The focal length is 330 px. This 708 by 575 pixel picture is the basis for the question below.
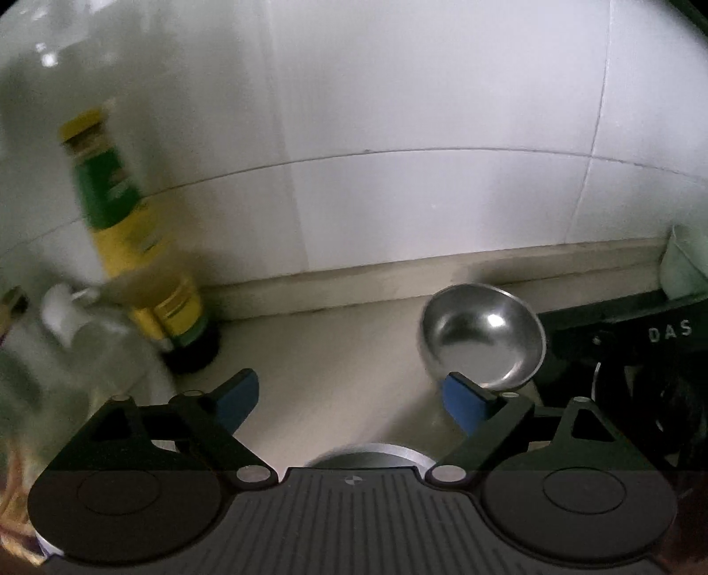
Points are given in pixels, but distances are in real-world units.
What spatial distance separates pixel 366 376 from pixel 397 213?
14.9cm

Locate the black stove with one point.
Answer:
(620, 354)

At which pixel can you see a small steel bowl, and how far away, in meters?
(482,339), 0.284 meters

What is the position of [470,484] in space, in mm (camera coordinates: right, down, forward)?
(24, 38, 58)

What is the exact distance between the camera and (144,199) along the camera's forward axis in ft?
0.714

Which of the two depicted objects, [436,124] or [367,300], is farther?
[367,300]

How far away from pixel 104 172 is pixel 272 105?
0.442 feet

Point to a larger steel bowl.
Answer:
(372,454)

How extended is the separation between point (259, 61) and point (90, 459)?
0.817 ft

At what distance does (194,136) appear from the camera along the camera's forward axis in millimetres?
220

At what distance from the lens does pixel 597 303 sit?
32.2cm

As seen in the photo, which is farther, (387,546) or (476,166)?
(476,166)

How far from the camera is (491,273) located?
0.343m

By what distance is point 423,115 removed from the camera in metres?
0.231

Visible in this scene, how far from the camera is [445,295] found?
0.284 m

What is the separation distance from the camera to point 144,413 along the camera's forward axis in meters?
0.081

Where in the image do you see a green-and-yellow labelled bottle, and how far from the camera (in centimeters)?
[133, 248], 21.3 centimeters

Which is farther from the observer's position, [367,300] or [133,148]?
[367,300]

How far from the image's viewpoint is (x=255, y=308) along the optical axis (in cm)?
34.4

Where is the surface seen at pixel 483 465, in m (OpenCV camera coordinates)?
(0.030, 0.038, 0.065)

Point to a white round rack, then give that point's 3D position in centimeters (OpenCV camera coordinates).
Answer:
(89, 354), at (-24.6, 5.2, 23.7)

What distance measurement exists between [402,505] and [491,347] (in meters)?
0.253
